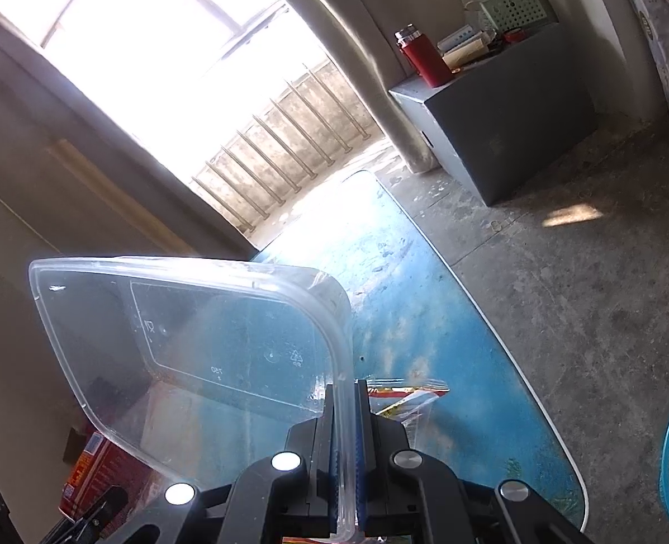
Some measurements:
**Estimate the distance from the camera to pixel (x=198, y=453).**
Approx. 15.5 cm

**Which of these is closer to the viewer: pixel (x=530, y=85) or pixel (x=200, y=226)?**
Pixel (x=530, y=85)

**Of pixel (x=495, y=108) and pixel (x=110, y=185), which lies nearer to the camera?**
Pixel (x=495, y=108)

**How much farther off is pixel (x=460, y=192) than pixel (x=622, y=223)?**
Approx. 52.2 cm

